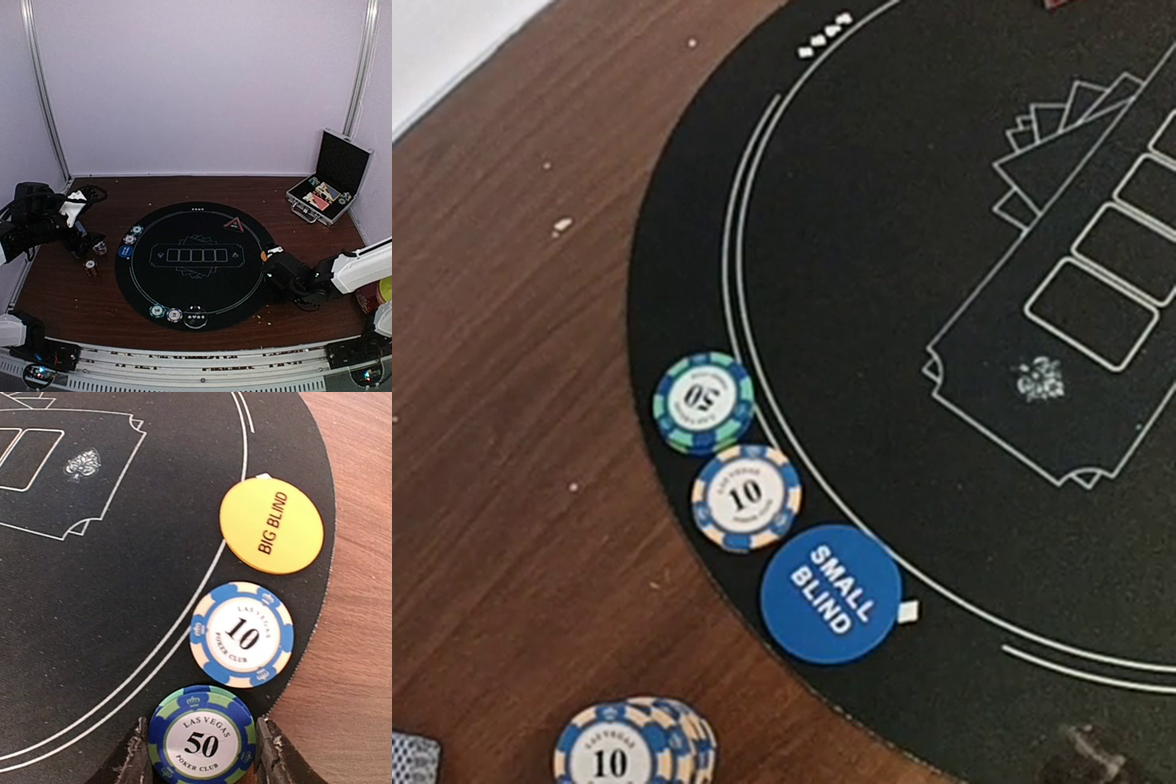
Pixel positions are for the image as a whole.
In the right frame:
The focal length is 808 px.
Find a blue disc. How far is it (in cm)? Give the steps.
Location: (832, 588)
Endpoints: (760, 595), (901, 595)
Span in the image = 901 - 760 = 141 px
Physical span ≈ 4.9 cm
Depth = focal length * physical span / span in the image = 808 * 4.9 / 141 = 28.1 cm
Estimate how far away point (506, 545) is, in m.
0.320
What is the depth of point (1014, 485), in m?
0.266
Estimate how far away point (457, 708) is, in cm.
29.1
